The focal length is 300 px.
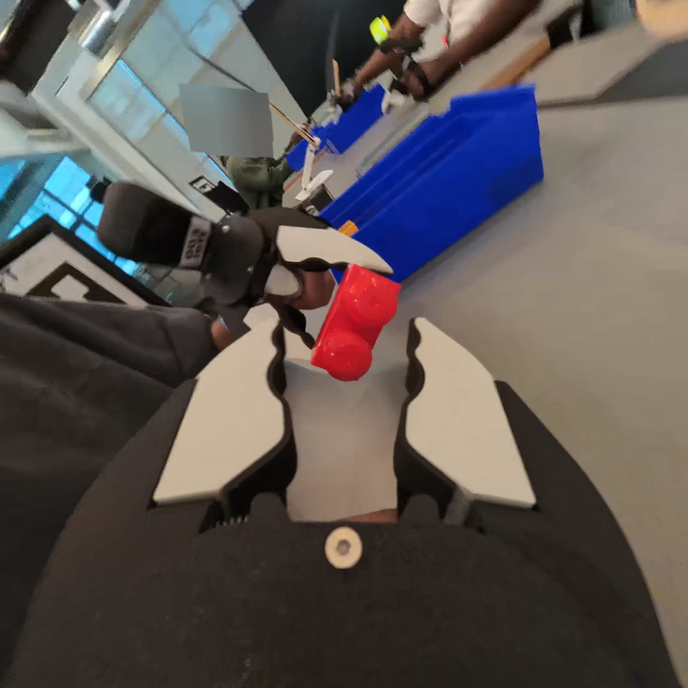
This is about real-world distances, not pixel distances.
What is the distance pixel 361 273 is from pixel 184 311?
418mm

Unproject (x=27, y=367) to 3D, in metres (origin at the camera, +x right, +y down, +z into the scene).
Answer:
(-0.292, 0.021, 0.277)

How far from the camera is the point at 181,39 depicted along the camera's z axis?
3.507 meters

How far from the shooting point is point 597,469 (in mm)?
170

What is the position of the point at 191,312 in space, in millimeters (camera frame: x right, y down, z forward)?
(-249, -53, 487)

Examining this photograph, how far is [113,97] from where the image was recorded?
3.721 meters

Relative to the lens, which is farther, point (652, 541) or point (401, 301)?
point (401, 301)

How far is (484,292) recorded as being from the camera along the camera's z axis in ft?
1.016

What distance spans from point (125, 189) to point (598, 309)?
326 millimetres

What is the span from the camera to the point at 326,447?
320 millimetres

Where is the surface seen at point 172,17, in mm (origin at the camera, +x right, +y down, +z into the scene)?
(-1962, -3744, 3395)

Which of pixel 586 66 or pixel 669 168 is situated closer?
pixel 669 168

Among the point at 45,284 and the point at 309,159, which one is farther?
the point at 309,159

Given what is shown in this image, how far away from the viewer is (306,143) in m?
1.711

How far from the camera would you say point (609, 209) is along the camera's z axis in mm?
274

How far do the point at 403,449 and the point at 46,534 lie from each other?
0.281 m

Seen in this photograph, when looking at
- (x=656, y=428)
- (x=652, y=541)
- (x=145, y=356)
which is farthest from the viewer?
(x=145, y=356)

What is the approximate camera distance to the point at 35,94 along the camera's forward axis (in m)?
3.317

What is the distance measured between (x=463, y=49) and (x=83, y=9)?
428.0 centimetres

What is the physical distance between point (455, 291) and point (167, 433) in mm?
327

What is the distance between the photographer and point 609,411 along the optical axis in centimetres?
18.3

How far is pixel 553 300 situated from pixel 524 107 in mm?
215

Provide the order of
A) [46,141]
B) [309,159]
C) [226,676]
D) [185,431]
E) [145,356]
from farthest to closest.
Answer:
[46,141], [309,159], [145,356], [185,431], [226,676]
